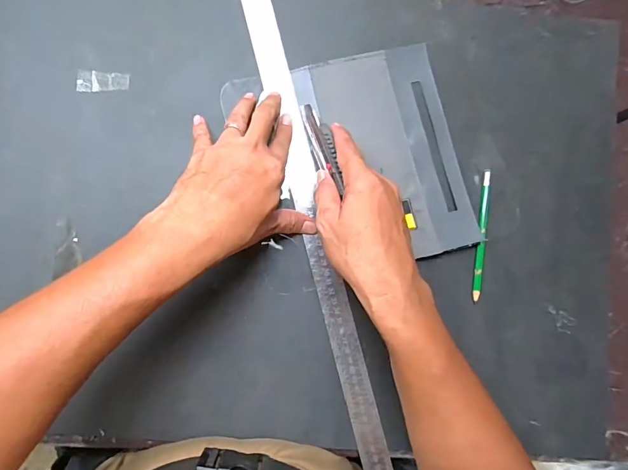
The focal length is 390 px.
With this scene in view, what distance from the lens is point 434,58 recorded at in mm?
422

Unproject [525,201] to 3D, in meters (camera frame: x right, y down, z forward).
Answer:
(0.224, -0.035, 0.416)

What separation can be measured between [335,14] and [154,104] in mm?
207

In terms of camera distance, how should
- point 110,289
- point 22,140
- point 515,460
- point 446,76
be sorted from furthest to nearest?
point 446,76 > point 22,140 > point 515,460 > point 110,289

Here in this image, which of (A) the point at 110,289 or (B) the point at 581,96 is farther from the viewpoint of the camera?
(B) the point at 581,96

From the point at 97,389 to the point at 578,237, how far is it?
1.695 feet

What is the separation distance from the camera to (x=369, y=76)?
1.342ft

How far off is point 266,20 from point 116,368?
377mm

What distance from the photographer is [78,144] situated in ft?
1.221

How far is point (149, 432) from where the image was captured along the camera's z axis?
370mm

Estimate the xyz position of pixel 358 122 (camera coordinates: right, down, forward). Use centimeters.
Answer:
(4.6, -11.7, 40.5)

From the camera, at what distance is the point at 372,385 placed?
387 millimetres

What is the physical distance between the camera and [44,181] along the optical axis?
36.3 centimetres

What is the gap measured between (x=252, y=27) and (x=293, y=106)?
92 mm

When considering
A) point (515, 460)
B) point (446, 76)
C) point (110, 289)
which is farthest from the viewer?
point (446, 76)

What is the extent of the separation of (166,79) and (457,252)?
0.342m

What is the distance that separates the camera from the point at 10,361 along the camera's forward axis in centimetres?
22.6

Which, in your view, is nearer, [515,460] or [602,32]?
[515,460]

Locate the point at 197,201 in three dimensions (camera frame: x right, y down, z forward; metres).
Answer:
(-0.084, -0.024, 0.285)

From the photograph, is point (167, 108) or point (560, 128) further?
point (560, 128)

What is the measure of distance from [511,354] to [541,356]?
0.036 metres

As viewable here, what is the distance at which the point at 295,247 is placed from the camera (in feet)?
1.274

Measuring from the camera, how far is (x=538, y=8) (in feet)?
1.465
